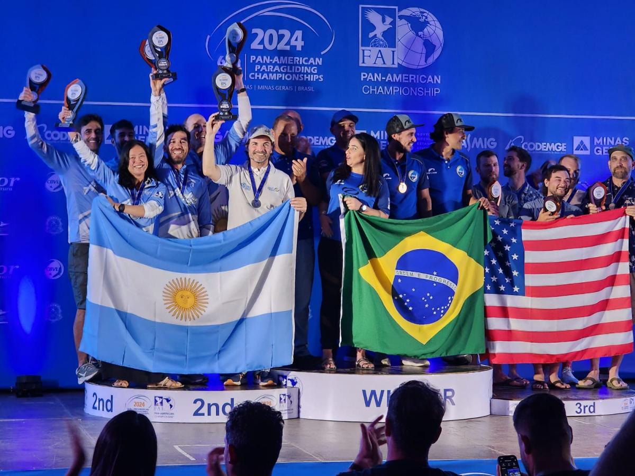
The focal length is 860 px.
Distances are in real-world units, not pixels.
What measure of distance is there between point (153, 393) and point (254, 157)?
76.2 inches

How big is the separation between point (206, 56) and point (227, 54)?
1396mm

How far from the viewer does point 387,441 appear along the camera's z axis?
7.93ft

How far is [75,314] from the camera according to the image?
25.9ft

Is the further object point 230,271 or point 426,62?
point 426,62

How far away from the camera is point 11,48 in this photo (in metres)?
7.78

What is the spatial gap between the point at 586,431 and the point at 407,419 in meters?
4.06

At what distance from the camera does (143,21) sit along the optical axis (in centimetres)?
803

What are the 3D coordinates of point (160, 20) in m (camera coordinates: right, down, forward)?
(-1.47, -2.04, 8.08)

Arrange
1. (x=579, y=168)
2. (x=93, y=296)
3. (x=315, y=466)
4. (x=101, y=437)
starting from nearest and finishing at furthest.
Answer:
(x=101, y=437) < (x=315, y=466) < (x=93, y=296) < (x=579, y=168)

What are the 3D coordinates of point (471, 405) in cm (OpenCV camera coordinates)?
(117, 127, 656)

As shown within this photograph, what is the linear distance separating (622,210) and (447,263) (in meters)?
1.66

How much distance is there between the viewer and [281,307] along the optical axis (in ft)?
21.1

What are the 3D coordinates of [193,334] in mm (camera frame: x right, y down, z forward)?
(-918, 718, 6406)

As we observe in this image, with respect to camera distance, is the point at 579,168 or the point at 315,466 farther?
the point at 579,168

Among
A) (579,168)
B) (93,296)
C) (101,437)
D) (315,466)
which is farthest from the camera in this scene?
(579,168)

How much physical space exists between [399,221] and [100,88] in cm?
318

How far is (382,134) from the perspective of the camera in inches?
330

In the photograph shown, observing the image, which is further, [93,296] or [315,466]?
[93,296]

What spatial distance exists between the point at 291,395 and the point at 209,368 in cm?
65

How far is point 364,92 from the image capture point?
8.38 meters

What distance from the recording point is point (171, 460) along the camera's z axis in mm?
4875

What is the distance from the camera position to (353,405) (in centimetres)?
636
